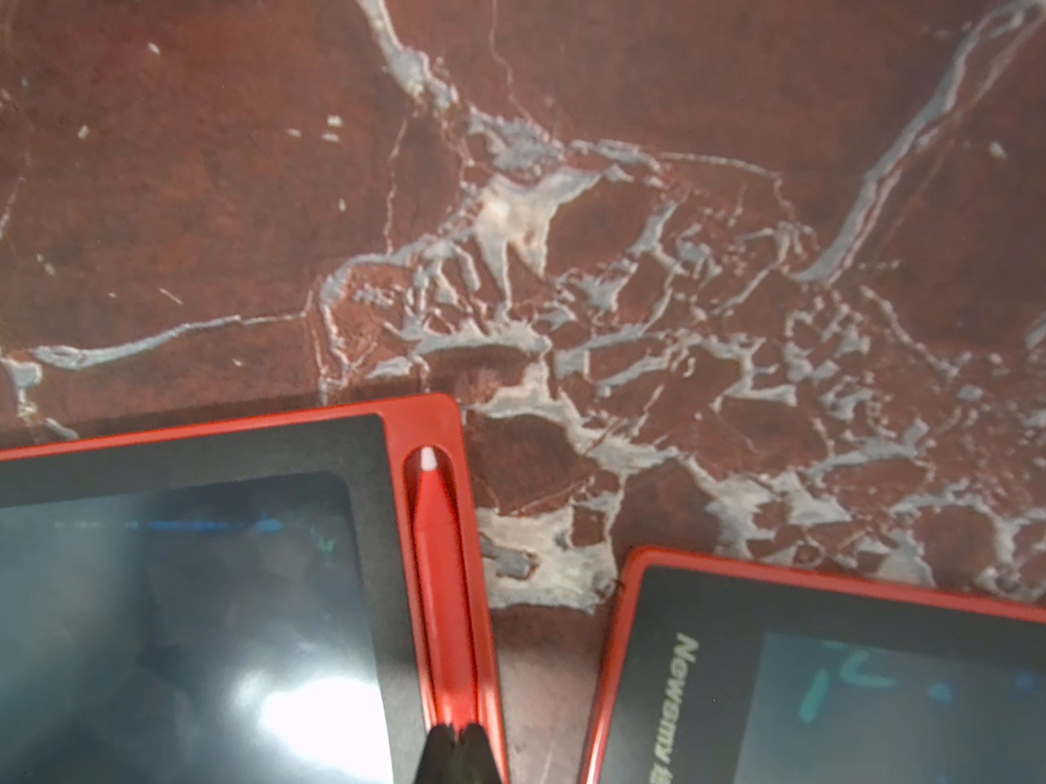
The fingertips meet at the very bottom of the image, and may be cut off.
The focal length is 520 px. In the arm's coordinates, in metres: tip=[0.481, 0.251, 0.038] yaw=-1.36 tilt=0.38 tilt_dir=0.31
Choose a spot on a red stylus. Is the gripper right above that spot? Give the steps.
Red stylus: at (439, 574)
Spot straight below the gripper: (458, 706)
Error right in the picture ≈ -0.005 m
Error up in the picture ≈ 0.027 m
Picture right, in the arm's axes = (cos(yaw), sin(yaw)) = (cos(-1.36), sin(-1.36)) = (0.209, -0.978)
Picture up, in the arm's axes = (-sin(yaw), cos(yaw)) = (0.978, 0.209)
Move = error right * picture right + error up * picture up = -0.005 * (0.209, -0.978) + 0.027 * (0.978, 0.209) = (0.025, 0.011) m
New position = tip + move = (0.481, 0.251) + (0.025, 0.011) = (0.506, 0.262) m
Length of the move = sqrt(0.025^2 + 0.011^2) = 0.027 m
Lined up (within 0.02 m)? 0.027 >= 0.02, so no
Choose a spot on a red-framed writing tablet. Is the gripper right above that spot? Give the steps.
Red-framed writing tablet: at (46, 679)
Spot straight below the gripper: (458, 706)
Error right in the picture ≈ -0.094 m
Error up in the picture ≈ 0.001 m
Picture right, in the arm's axes = (cos(yaw), sin(yaw)) = (cos(-1.36), sin(-1.36)) = (0.209, -0.978)
Picture up, in the arm's axes = (-sin(yaw), cos(yaw)) = (0.978, 0.209)
Move = error right * picture right + error up * picture up = -0.094 * (0.209, -0.978) + 0.001 * (0.978, 0.209) = (-0.019, 0.092) m
New position = tip + move = (0.481, 0.251) + (-0.019, 0.092) = (0.462, 0.343) m
Length of the move = sqrt((-0.019)^2 + 0.092^2) = 0.094 m
Lined up (within 0.02 m)? 0.094 >= 0.02, so no
